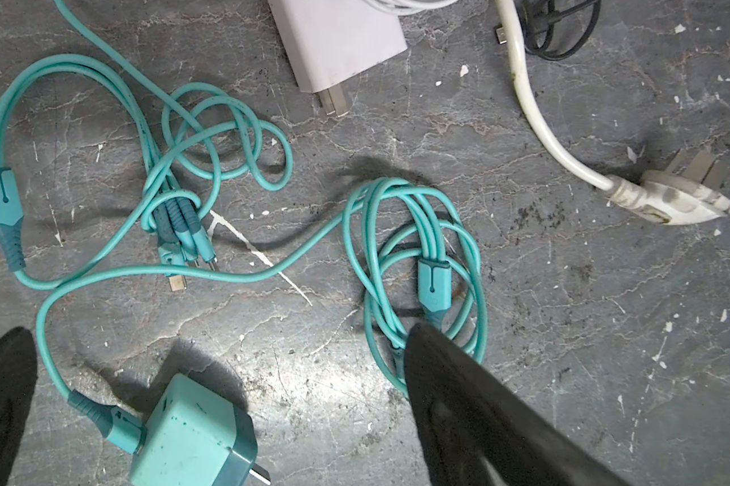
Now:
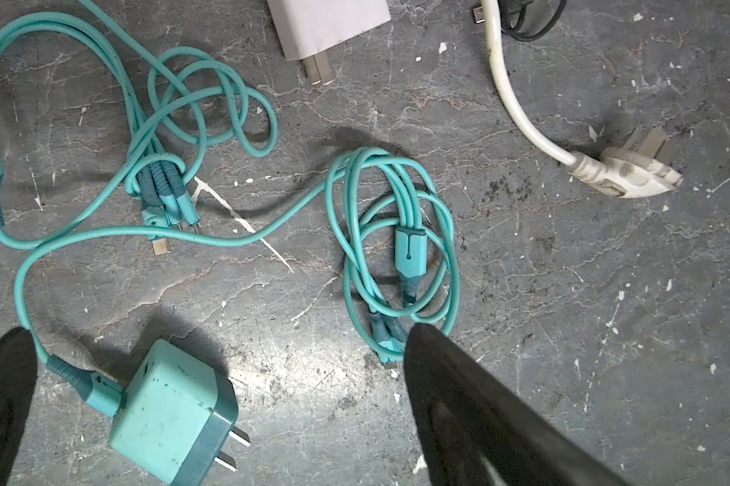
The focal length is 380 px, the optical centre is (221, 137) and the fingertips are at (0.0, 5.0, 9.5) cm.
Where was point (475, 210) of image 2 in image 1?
[503, 239]
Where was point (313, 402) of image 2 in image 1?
[335, 437]
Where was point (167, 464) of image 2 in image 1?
out of view
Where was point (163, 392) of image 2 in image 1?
[182, 430]
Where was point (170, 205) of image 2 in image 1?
[186, 242]
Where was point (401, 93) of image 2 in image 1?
[421, 119]
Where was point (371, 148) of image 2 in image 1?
[390, 178]
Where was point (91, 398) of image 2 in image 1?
[112, 435]
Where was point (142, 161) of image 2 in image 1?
[158, 199]
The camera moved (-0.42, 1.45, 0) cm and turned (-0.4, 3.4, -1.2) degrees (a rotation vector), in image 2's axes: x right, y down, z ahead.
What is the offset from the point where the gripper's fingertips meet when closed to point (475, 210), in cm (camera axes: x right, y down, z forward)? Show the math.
In image 1: (503, 239)
Lens distortion: small, but non-square pixels can throw off triangulation
Depth ≈ 21.8 cm
Right of the camera ≈ 14.6 cm
Down from the camera ≈ 4.0 cm
Offset = (right, down, depth) − fingertips = (14.6, 4.0, 21.8) − (0.0, 5.0, 9.5) = (14.6, -1.0, 12.3) cm
Between the fingers? no
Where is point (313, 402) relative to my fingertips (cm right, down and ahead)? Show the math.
In image 1: (335, 437)
Lens distortion: small
With the camera's turn undone = (335, 437) rotated by (0.4, -3.4, 1.2) degrees = (304, 430)
Parallax in y = 430 − 402 = 28 px
Pixels from centre = 430 − 137 = 293 px
Depth = (focal length × move down − pixels from centre × move ahead) ÷ parallax = (380 × 1.45 − 293 × 0) ÷ 28 = (551 − 0) ÷ 28 = 551 ÷ 28 = 19.7 cm
Right of the camera ≈ 4.8 cm
Down from the camera ≈ 12.9 cm
Offset = (right, down, depth) − fingertips = (4.8, 12.9, 19.7) − (0.0, 5.0, 9.5) = (4.8, 7.9, 10.2) cm
Between the fingers? no
